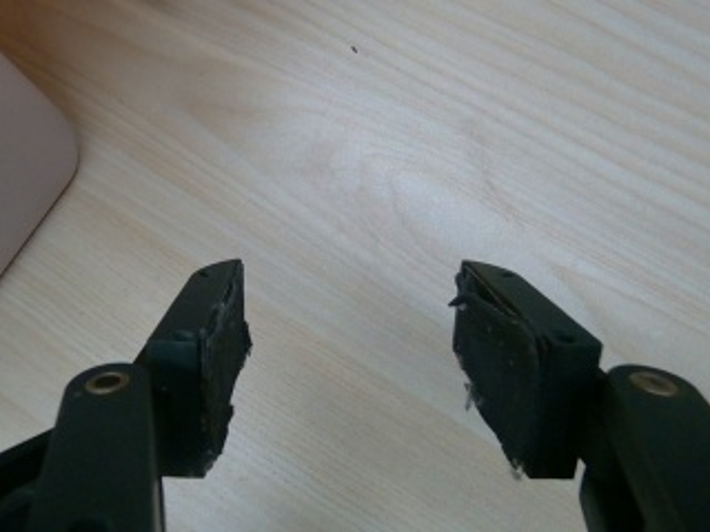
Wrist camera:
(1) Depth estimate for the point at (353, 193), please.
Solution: 19.1 centimeters
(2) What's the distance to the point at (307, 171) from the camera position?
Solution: 19.2 centimeters
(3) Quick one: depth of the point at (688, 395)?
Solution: 6.9 centimeters
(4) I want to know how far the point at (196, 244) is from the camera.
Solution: 18.3 centimeters
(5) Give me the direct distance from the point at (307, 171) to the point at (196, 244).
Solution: 5.2 centimeters
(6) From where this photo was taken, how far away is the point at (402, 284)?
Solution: 18.5 centimeters
